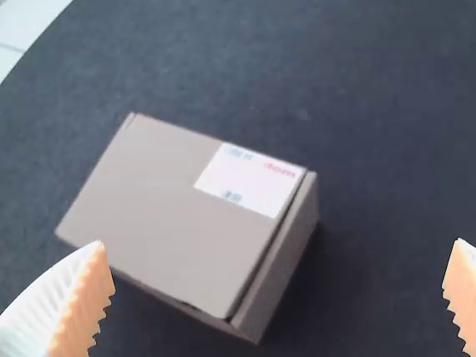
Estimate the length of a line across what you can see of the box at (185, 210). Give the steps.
Physical size ≈ 18.7 cm
Edge pixels: (96, 166), (296, 265)
Size in the image = √((296 - 96)² + (265 - 166)²) = 223 px
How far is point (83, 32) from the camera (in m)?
0.597
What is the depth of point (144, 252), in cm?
31.4
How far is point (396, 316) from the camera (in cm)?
36.5
